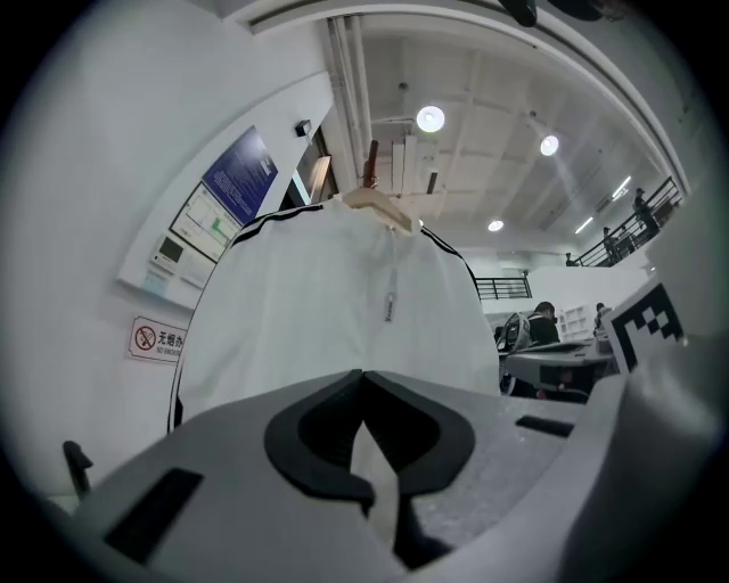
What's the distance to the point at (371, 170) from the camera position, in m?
0.37

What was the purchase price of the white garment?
The photo cannot show that.

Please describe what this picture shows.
A wide-angle view past a gripper with black jaws shows a white garment with dark stripes on a wooden hanger, in a bright indoor space with wall notices on the left and people in the background on the right.

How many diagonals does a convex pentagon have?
A convex pentagon has five diagonals.

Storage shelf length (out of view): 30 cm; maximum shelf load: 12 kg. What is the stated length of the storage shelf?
30 cm

